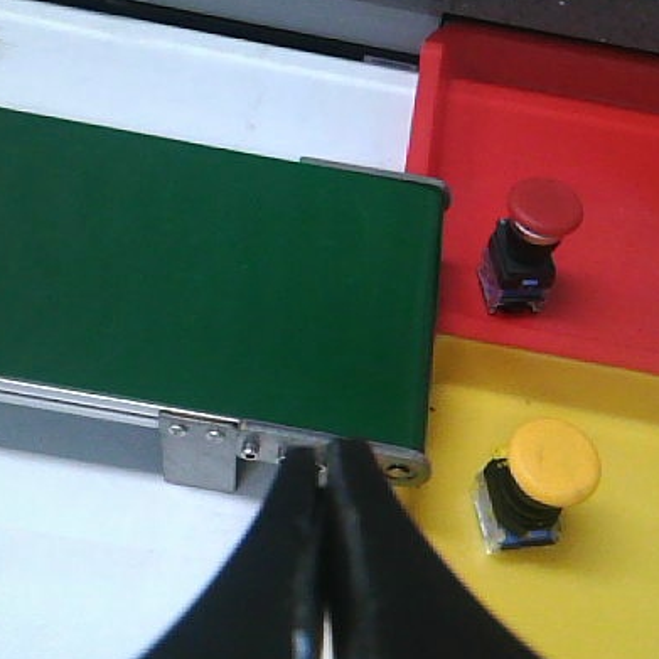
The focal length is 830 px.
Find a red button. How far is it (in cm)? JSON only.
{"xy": [543, 204], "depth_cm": 41.2}
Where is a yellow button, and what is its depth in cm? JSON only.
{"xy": [555, 466], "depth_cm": 33.3}
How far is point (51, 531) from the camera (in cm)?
37.3
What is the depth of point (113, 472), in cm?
39.2
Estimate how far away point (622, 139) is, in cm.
55.9
